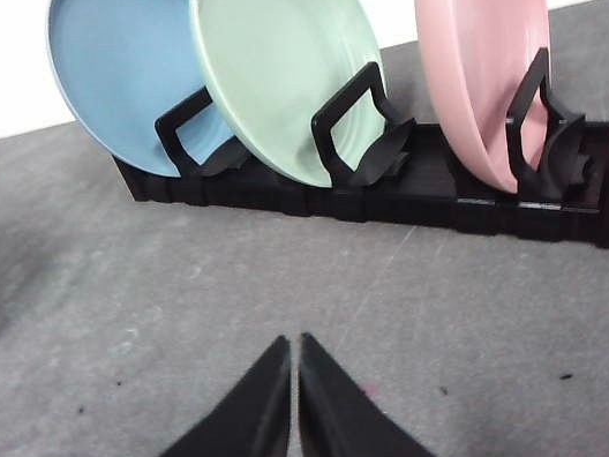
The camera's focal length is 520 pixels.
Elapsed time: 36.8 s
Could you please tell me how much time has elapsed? The elapsed time is 36.8 seconds.
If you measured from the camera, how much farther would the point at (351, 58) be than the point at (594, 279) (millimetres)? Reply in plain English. The point at (351, 58) is 171 millimeters farther back.
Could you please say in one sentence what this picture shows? The picture shows a blue, a pale green and a pink plate standing in a black rack on a grey surface, with dark gripper fingers at the bottom edge.
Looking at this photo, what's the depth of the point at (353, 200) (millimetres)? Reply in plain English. Maybe 366 millimeters.
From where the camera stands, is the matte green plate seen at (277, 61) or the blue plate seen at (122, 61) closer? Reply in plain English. Pretty sure it's the matte green plate.
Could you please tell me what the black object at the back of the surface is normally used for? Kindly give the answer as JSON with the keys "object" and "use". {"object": "dish rack", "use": "holding plates upright for drying or storage"}
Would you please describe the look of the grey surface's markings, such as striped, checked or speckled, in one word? Speckled
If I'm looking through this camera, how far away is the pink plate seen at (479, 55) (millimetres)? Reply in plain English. That's 333 millimeters.
